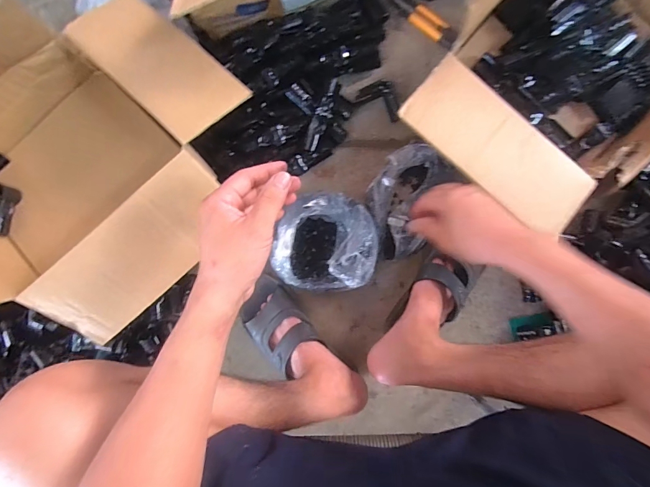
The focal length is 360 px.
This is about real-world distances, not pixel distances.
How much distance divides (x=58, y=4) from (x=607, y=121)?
106.1 centimetres

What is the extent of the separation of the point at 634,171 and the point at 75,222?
893 millimetres

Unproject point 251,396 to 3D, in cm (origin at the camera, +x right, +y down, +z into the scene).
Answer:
(-9.1, 19.2, 45.1)

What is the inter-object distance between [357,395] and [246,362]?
218 millimetres

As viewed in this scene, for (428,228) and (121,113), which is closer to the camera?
(428,228)

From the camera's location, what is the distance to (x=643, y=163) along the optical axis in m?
0.550

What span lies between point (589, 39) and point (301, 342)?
2.275ft

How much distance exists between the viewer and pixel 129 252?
0.523m

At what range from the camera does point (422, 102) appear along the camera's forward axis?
1.787ft

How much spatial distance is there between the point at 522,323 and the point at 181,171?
638mm

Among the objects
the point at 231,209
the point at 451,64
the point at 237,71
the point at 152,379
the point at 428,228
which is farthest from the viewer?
the point at 237,71

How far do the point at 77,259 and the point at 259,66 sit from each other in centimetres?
42.6

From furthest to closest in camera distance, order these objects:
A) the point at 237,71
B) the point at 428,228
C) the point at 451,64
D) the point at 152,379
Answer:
the point at 237,71 > the point at 451,64 > the point at 428,228 > the point at 152,379

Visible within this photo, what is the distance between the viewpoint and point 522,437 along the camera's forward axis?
40.2cm

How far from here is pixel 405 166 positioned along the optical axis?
662 millimetres

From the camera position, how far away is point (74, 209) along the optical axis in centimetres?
60.9

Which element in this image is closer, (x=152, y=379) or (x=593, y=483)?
(x=152, y=379)

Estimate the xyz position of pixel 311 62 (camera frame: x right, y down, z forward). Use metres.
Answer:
(-0.023, -0.323, 0.646)

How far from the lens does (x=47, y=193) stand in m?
0.607

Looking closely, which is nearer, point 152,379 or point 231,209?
point 152,379

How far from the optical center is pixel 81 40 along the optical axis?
0.533 metres

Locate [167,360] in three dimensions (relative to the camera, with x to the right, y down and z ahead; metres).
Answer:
(-0.134, 0.100, 0.307)

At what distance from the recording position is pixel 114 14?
1.849 ft
